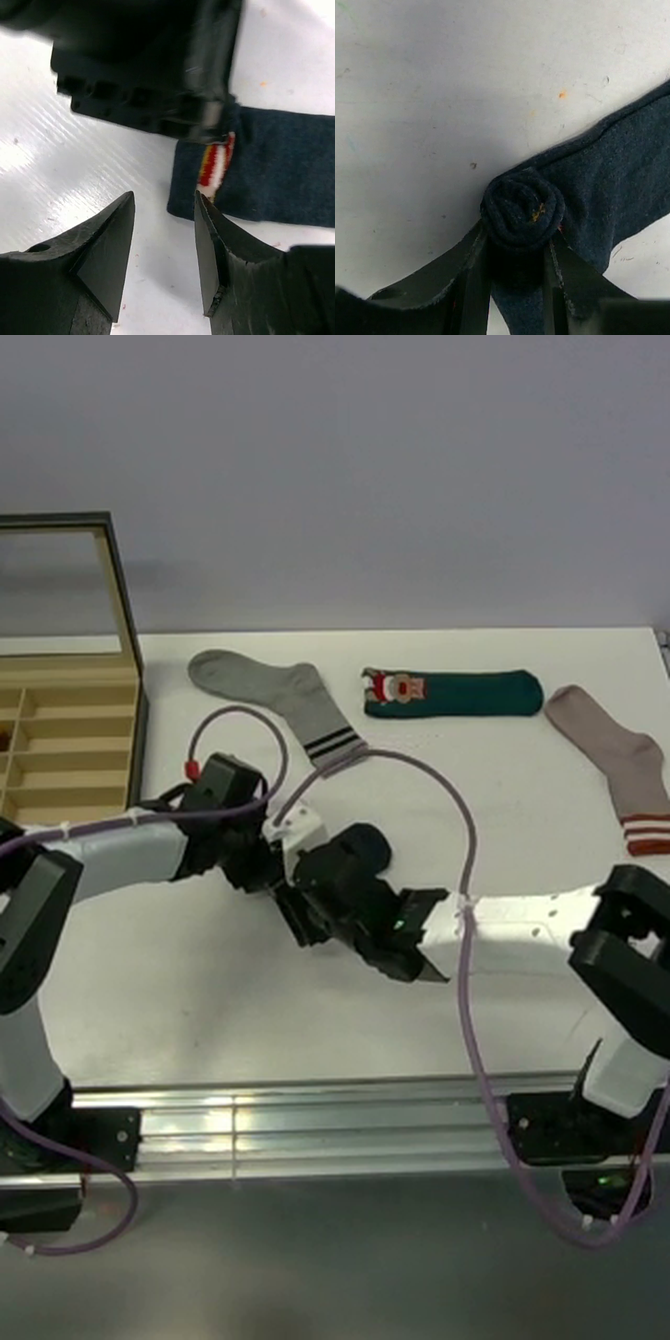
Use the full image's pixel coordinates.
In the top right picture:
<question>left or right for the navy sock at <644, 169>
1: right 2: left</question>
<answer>1</answer>
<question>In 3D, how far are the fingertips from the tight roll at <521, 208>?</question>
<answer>1.5 cm.</answer>
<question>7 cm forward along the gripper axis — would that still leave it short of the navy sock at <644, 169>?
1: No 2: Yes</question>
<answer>1</answer>
